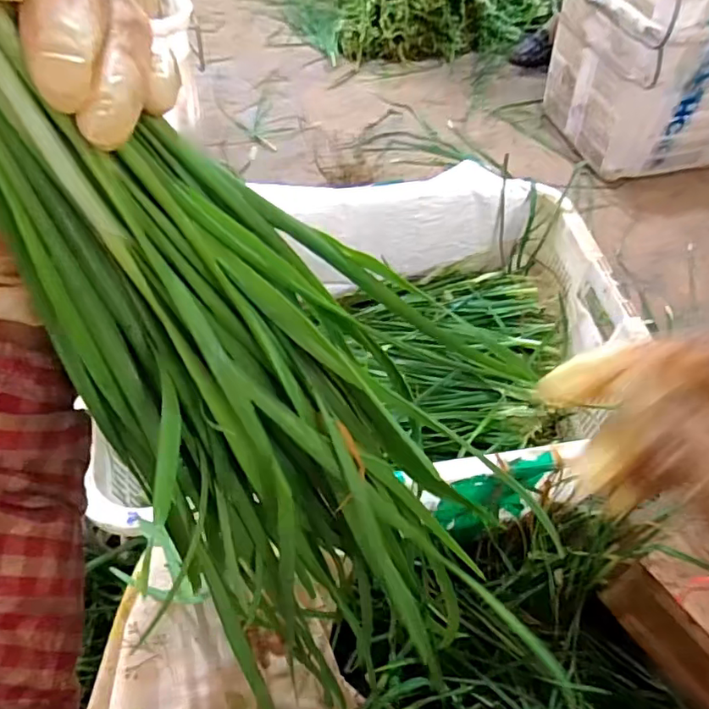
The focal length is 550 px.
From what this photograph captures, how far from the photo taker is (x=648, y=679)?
649mm

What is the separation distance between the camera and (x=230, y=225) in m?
0.221

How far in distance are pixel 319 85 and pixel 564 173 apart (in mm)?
755

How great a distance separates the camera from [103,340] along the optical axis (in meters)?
0.205

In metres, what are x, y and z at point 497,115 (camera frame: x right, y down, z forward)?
(0.405, -0.639, 1.669)

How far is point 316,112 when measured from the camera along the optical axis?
5.413 feet

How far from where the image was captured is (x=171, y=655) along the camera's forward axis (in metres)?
0.389

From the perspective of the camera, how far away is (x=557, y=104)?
1.591 meters

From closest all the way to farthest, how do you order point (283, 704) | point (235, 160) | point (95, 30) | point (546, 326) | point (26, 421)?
point (95, 30) → point (26, 421) → point (283, 704) → point (546, 326) → point (235, 160)

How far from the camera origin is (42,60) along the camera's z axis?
6.49 inches

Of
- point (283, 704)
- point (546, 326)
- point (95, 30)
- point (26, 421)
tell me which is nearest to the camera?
point (95, 30)

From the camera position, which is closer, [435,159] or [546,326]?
[546,326]

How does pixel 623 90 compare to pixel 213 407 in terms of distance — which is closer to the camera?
pixel 213 407

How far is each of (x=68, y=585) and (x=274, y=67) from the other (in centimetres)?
185.0

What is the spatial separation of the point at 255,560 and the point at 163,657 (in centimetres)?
20.5

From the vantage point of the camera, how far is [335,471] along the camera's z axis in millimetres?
246

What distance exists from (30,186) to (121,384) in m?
0.069

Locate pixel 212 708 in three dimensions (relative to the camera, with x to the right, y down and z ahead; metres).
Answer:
(-0.108, 0.270, 0.377)

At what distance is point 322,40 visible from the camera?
189.6cm

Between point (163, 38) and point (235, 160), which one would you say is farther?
point (235, 160)

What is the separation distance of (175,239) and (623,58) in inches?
55.26

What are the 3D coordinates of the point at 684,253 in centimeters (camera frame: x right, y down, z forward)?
(76.9, -21.6, 131.2)

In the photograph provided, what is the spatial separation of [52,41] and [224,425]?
0.128 metres
